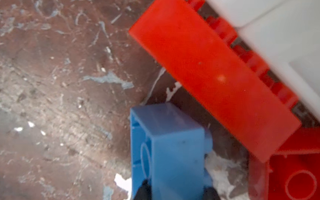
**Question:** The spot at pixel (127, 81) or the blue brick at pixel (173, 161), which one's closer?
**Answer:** The blue brick at pixel (173, 161).

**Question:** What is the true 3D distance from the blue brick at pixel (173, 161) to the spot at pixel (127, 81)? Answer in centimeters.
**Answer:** 4.2cm.

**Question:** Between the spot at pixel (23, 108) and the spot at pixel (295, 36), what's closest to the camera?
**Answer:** The spot at pixel (295, 36).

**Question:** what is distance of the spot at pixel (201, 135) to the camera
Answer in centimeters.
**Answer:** 8.9cm.

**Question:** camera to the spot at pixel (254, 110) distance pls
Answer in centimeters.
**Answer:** 8.5cm.

